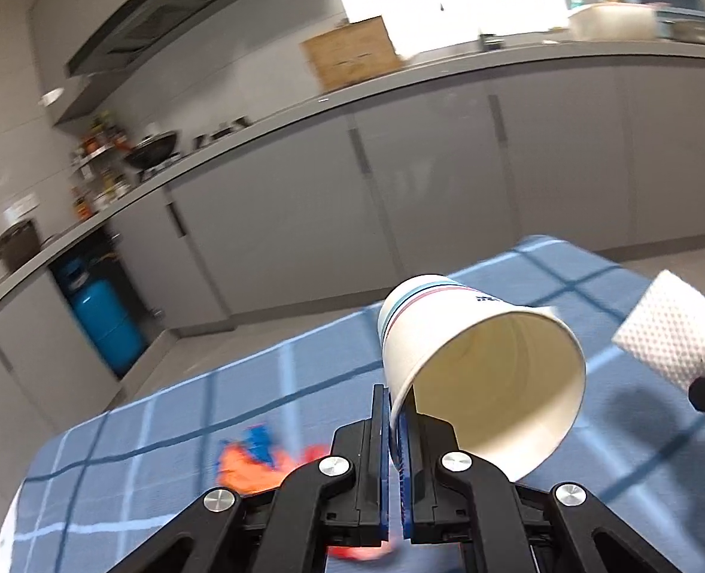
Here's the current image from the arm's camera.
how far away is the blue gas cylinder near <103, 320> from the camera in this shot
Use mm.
1504
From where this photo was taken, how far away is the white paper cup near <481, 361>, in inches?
5.8
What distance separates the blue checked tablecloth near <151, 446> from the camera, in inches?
14.1
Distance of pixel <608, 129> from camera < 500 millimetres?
nope
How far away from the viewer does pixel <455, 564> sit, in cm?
16.9
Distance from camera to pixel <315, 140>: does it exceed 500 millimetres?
yep
